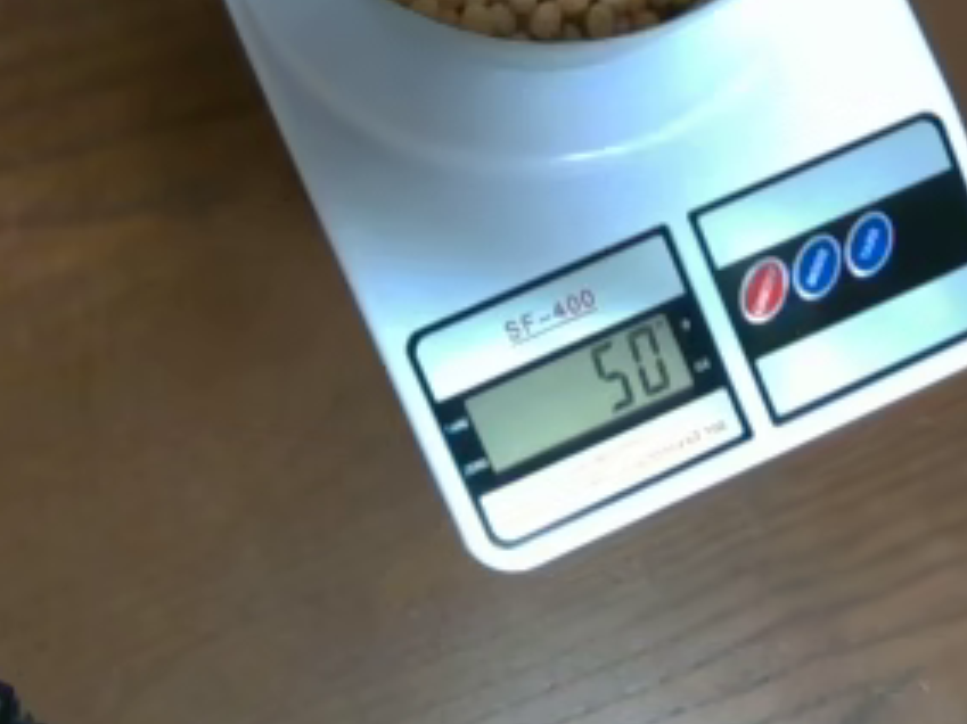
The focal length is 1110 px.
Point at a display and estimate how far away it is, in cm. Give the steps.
Location: (623, 373)
Edges: (481, 435), (678, 348)
Span in the image = sqrt((678 - 481)^2 + (435 - 348)^2) = 215 px
Actual span ≈ 5.1 cm
Depth = focal length * actual span / span in the image = 1110 * 5.1 / 215 = 26.3 cm
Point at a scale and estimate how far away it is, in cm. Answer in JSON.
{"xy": [661, 223], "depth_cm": 26.3}
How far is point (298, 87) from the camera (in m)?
0.248
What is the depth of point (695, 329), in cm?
26.4
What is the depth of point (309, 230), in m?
0.277
